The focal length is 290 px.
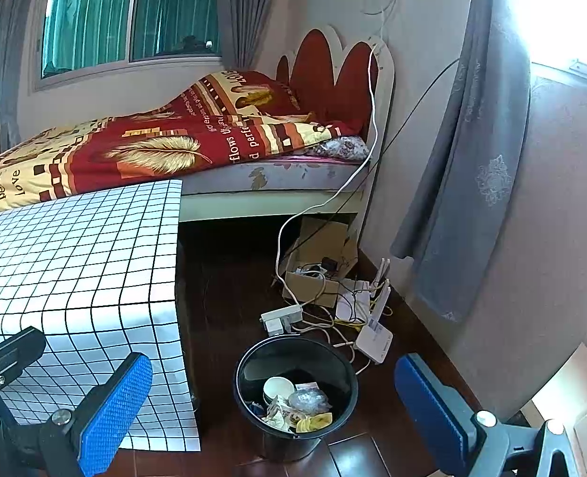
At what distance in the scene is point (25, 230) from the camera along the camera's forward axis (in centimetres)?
49.9

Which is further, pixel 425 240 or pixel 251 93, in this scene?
pixel 251 93

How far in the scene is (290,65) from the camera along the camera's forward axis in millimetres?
1788

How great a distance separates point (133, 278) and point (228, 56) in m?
2.100

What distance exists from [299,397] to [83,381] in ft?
1.440

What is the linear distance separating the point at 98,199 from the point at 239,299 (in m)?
0.600

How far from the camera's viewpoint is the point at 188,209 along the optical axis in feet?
3.002

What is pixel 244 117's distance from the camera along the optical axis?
51.23 inches

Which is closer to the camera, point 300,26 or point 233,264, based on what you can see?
point 233,264

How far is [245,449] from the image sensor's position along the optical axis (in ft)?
1.805

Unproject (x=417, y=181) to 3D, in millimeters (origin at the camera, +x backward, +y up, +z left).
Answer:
(-908, 198, -417)

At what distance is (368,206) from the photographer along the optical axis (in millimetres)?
1192

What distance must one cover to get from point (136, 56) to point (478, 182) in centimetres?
239.5

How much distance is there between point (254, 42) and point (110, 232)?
202.4 centimetres

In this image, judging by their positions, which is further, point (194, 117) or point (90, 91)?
point (90, 91)

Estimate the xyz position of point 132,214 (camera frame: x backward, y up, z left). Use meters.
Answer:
(-0.586, 0.062, 0.363)

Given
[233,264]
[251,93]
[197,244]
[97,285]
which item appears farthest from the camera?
[251,93]

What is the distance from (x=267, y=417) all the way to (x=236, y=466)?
0.171m

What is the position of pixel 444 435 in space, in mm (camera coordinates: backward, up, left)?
(-64, -58, -48)

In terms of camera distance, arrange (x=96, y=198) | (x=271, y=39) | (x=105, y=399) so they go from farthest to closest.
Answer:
(x=271, y=39) > (x=96, y=198) > (x=105, y=399)

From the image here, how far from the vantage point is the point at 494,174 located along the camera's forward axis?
46.6 centimetres

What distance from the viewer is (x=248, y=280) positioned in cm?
112.1

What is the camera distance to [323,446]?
0.578 m
